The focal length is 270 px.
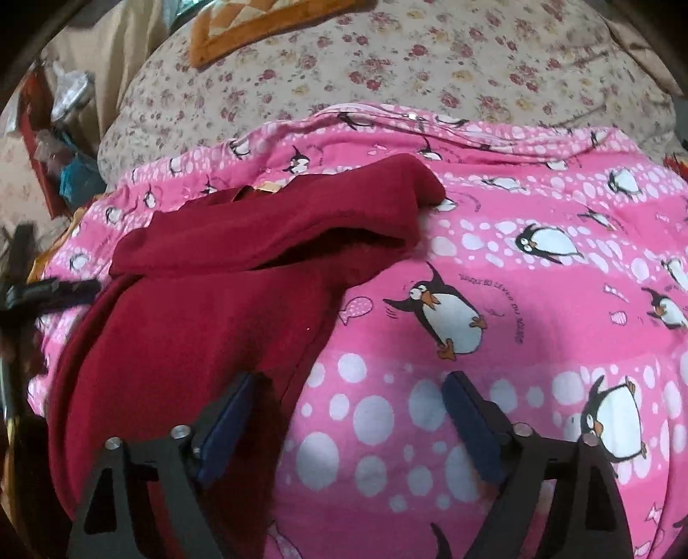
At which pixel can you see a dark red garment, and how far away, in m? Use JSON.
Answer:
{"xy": [206, 310], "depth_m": 0.145}

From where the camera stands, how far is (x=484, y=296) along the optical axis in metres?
0.134

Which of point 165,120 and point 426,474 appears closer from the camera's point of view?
point 426,474

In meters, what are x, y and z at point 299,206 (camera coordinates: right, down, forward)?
(-0.031, -0.065, 0.165)

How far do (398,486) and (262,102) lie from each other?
0.521 m

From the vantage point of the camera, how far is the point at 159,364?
130 mm

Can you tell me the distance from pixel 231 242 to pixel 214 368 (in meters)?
0.098

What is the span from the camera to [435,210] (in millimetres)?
210

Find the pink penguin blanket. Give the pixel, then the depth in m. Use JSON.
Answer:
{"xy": [516, 326], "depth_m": 0.116}

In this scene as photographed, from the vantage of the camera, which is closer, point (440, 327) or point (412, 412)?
point (412, 412)

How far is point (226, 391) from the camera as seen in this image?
91mm

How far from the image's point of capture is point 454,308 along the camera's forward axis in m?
0.132

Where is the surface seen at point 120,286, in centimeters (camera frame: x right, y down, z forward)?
(-23.7, -1.9, 20.3)

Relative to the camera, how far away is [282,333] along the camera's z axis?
0.429ft

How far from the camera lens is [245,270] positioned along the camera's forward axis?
0.526 feet

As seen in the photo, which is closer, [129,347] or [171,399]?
[171,399]

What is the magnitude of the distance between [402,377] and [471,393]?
0.108 feet

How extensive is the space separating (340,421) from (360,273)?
8.5 cm

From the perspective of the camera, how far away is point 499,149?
0.263m
